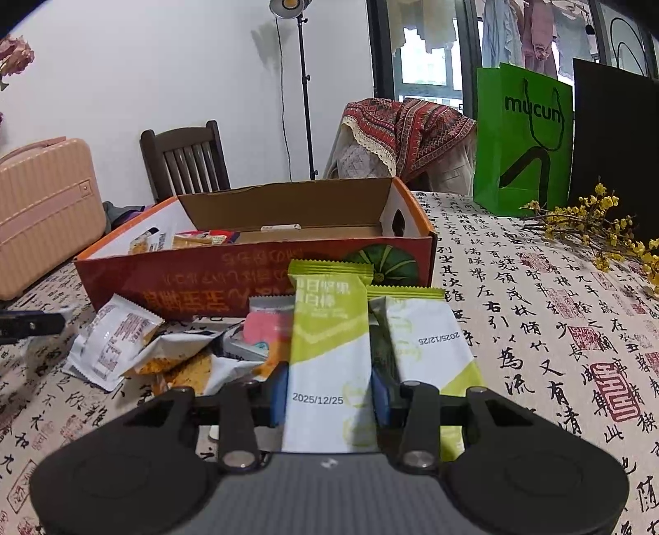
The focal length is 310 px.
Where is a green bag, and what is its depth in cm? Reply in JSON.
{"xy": [523, 140], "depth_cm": 37.8}
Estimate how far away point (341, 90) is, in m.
1.48
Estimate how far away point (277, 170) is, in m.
1.76
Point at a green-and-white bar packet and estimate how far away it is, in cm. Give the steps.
Pixel: (330, 350)
Endpoints: (289, 360), (370, 359)
Span in pixels = sqrt((370 - 289)^2 + (360 - 359)^2) = 81 px
Real span: about 3.6 cm
Depth = focal length * real span / span in pixels = 310 * 3.6 / 81 = 13.8 cm
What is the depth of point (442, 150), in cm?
94.5
